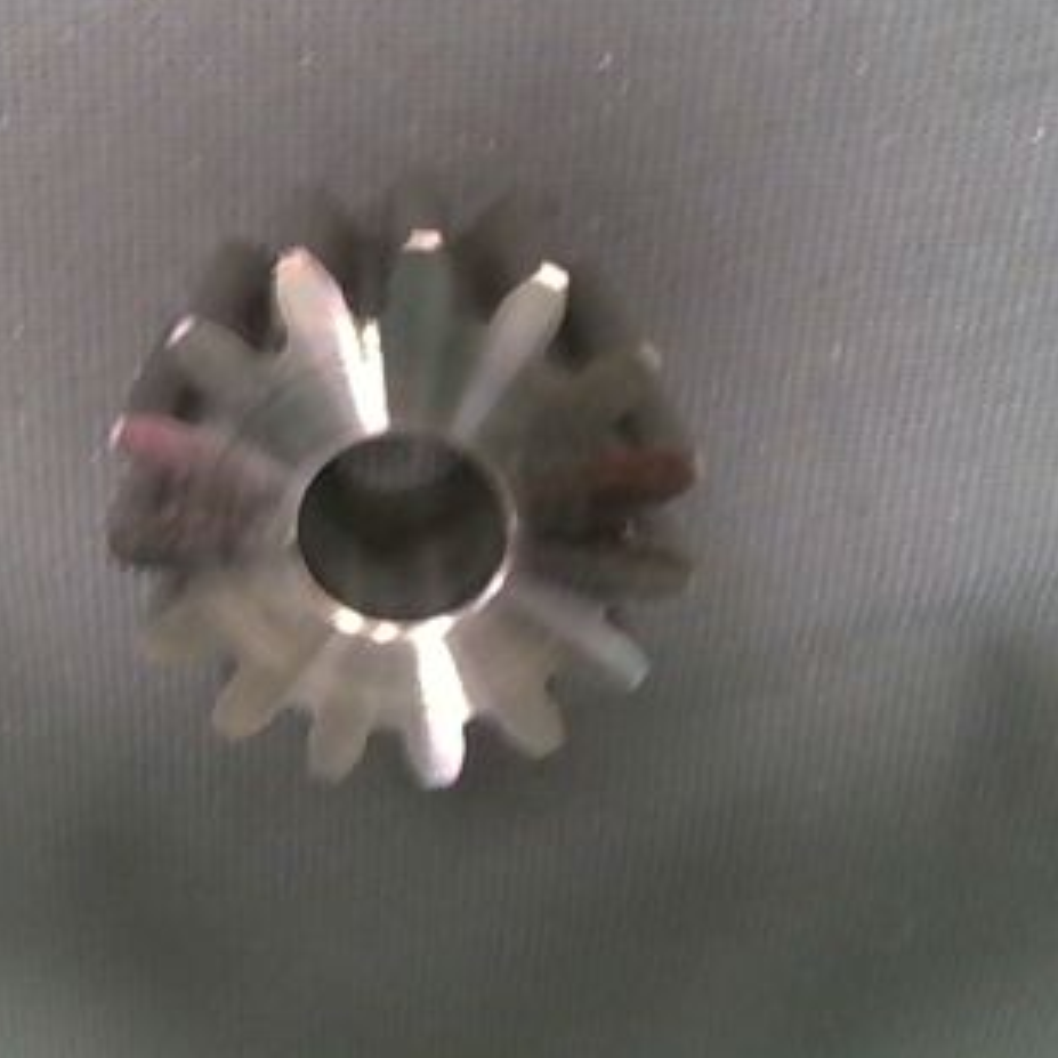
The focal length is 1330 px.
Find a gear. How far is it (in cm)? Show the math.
Pixel: (395, 501)
Endpoints: (169, 573), (664, 414)
Span in the image = √((664 − 169)² + (573 − 414)²) = 520 px
Real span ≈ 3.8 cm
Depth = focal length × real span / span in the image = 1330 × 3.8 / 520 = 9.7 cm
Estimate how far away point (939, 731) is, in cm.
12.6
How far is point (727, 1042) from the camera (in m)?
0.140
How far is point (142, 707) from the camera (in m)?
0.125
